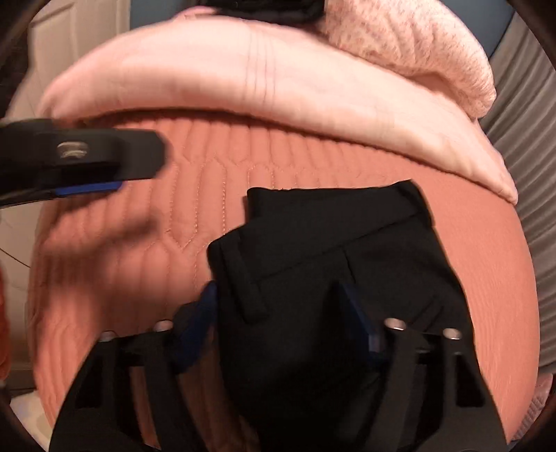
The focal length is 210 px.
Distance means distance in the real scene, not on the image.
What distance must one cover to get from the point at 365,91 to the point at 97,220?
31.9cm

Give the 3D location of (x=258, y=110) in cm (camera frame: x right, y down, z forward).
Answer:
(-1.4, -10.9, 18.0)

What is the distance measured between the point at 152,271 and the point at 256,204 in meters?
0.08

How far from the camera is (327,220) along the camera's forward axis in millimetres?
138

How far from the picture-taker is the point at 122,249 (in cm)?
11.1

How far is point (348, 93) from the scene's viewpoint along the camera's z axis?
0.667ft

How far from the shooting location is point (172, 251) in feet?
0.39

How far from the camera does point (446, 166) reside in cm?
26.5

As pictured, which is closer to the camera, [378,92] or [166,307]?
[166,307]

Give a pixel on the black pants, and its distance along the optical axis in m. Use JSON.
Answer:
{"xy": [333, 271], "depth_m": 0.126}

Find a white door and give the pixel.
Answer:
[70, 38]

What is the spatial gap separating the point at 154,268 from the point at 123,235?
0.03 metres

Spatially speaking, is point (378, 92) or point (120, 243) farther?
point (378, 92)

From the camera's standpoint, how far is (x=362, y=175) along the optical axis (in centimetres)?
19.3

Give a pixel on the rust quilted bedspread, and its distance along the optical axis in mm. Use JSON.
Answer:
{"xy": [173, 216], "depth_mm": 130}

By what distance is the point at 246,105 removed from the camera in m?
0.18

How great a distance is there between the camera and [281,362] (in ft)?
0.32

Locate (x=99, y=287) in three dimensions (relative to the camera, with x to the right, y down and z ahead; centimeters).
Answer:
(-10.7, 3.7, 9.6)

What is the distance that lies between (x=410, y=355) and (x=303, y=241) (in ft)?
0.30

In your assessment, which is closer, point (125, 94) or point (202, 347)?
point (202, 347)
